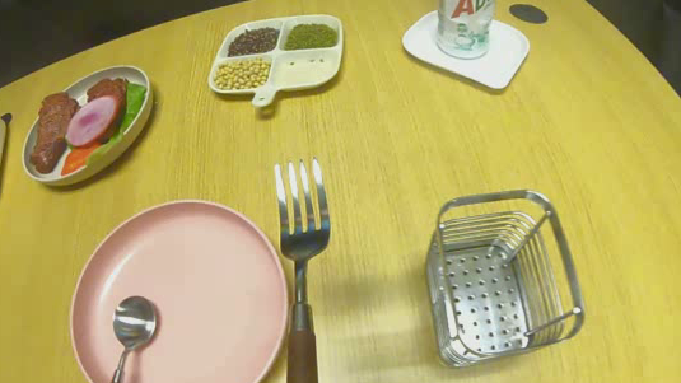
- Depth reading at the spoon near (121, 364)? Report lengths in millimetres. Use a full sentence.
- The distance from the camera to the spoon near (121, 364) comes out to 252 millimeters.
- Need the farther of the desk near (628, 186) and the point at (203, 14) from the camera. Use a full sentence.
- Ranking the desk near (628, 186) and the point at (203, 14) by depth, the farther comes out as the point at (203, 14).
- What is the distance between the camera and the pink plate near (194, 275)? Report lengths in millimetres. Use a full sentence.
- The pink plate near (194, 275) is at a depth of 310 millimeters.
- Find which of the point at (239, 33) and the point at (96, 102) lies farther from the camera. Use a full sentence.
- Of the point at (239, 33) and the point at (96, 102), the camera is farther from the point at (239, 33).
